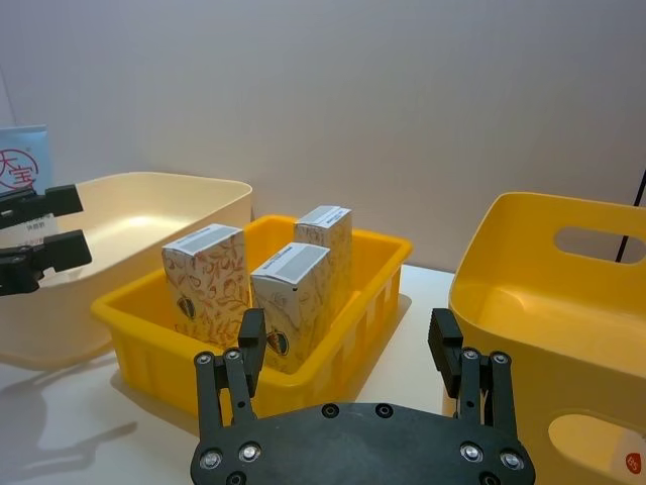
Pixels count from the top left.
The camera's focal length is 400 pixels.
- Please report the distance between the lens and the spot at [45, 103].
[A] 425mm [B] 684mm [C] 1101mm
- B
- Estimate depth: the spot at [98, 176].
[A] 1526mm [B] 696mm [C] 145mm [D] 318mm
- B
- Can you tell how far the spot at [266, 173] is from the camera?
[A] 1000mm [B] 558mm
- B
